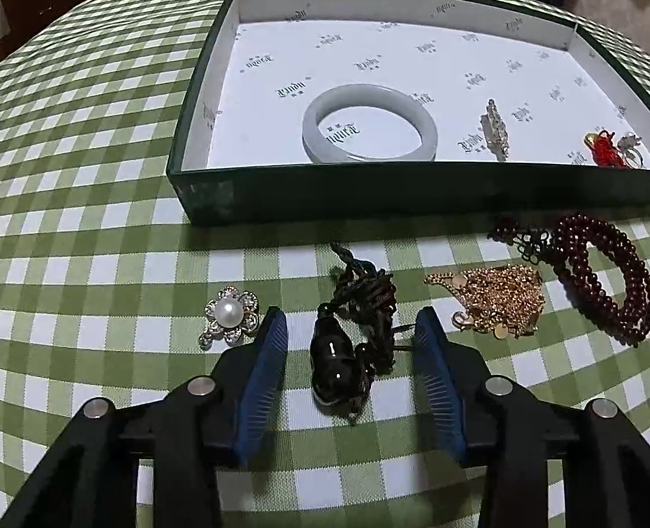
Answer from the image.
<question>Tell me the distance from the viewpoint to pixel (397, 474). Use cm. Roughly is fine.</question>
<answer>11 centimeters.</answer>
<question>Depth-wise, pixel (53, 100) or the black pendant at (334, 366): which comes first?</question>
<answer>The black pendant at (334, 366).</answer>
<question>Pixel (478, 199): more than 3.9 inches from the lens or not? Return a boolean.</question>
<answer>True</answer>
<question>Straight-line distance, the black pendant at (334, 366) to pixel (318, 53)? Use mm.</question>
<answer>204 millimeters.</answer>
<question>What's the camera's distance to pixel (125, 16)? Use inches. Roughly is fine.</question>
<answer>12 inches.</answer>
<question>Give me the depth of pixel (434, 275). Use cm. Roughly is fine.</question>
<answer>14 centimeters.</answer>
